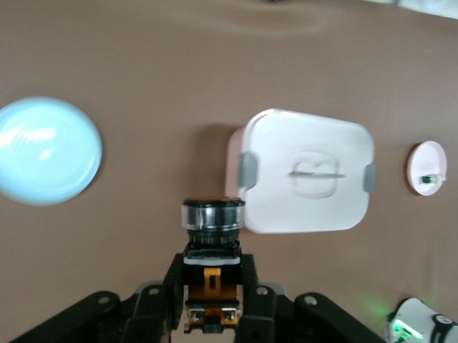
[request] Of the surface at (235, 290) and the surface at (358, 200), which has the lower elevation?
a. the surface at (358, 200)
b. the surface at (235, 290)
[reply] a
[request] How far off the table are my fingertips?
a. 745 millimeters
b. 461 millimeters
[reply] b
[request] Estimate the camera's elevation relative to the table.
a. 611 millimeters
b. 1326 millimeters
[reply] a
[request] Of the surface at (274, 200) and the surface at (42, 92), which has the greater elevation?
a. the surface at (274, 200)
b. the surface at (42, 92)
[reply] a
